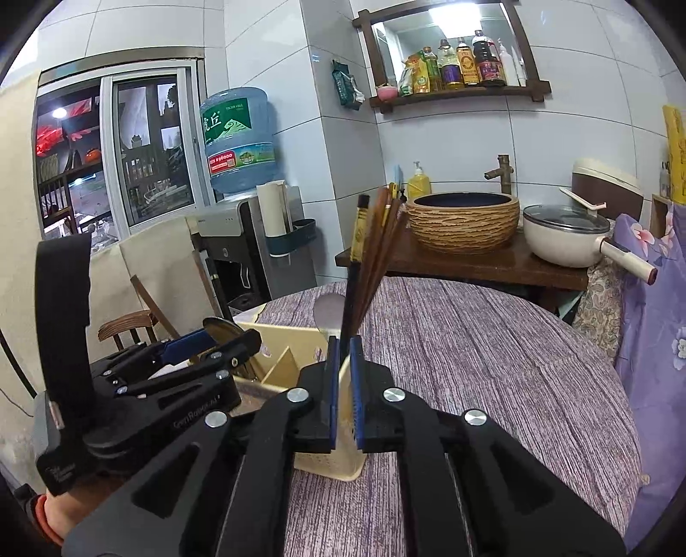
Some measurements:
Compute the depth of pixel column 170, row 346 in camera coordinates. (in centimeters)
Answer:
16.1 centimeters.
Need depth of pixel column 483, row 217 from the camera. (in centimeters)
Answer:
60.7 centimeters.
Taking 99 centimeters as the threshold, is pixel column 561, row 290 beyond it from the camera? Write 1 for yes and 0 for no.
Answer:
0
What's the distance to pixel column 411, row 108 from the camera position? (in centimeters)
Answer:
92.7 centimeters.
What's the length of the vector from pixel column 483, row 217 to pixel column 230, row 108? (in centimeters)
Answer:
83.5 centimeters.
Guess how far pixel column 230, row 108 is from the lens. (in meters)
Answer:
0.676 meters.
